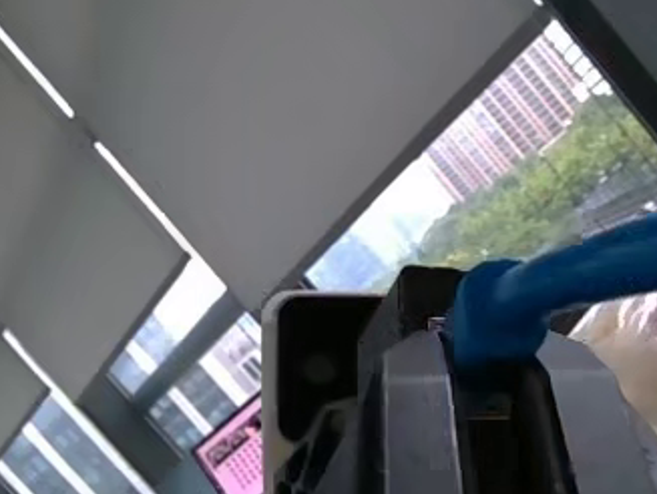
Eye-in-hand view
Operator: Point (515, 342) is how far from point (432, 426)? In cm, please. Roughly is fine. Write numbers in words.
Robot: one centimetre
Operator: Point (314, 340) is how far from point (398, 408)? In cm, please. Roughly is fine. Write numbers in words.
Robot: fourteen centimetres
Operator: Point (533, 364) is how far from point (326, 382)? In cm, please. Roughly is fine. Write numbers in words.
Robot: fourteen centimetres
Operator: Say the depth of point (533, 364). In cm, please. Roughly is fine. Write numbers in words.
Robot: eight centimetres
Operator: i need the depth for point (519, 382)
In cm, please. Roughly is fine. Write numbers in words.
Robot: eight centimetres
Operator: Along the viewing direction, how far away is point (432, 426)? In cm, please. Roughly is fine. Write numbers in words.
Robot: seven centimetres
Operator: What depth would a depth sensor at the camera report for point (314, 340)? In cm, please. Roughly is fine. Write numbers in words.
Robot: twenty-one centimetres
